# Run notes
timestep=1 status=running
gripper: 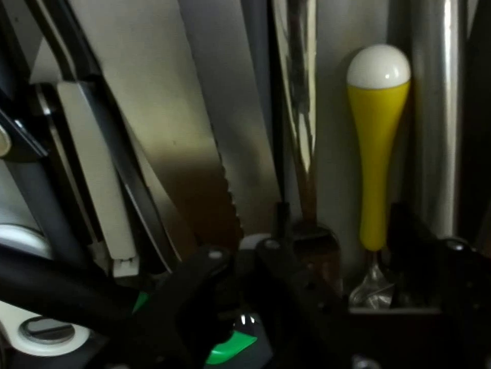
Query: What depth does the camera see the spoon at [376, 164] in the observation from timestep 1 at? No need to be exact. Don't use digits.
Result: eighteen centimetres
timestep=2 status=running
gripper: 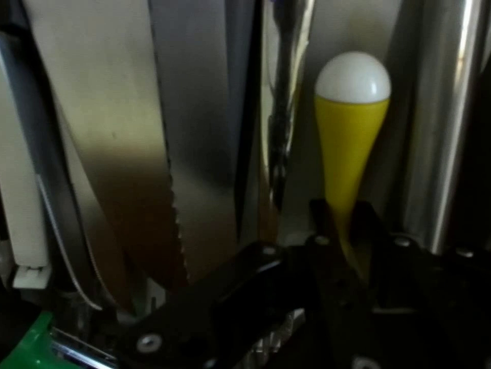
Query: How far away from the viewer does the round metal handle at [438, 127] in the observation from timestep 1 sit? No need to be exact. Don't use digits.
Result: fifteen centimetres
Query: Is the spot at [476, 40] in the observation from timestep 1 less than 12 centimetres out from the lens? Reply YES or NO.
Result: NO
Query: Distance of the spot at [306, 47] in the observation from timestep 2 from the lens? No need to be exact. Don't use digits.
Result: fourteen centimetres
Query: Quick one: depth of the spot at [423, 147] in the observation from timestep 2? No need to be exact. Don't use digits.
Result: thirteen centimetres
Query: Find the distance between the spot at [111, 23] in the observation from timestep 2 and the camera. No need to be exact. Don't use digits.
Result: twelve centimetres
